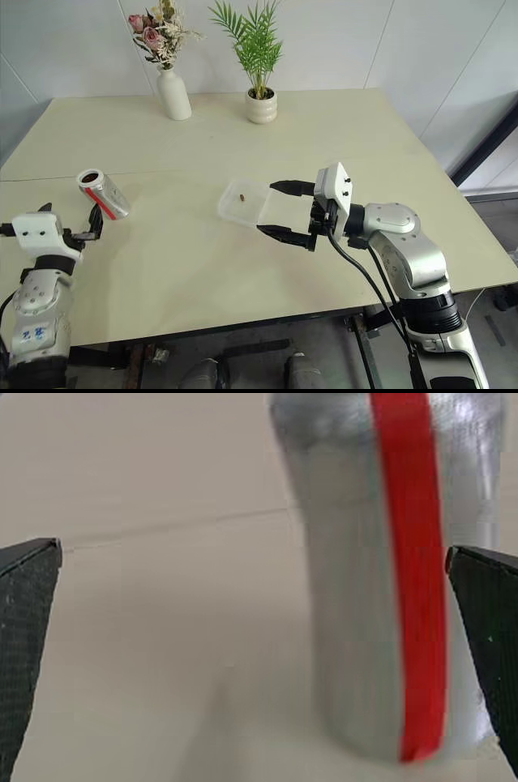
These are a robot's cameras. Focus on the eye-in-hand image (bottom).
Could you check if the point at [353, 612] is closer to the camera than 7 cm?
No.
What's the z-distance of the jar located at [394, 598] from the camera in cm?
Approx. 14.5 cm.
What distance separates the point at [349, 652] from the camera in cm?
Approx. 16.2 cm.
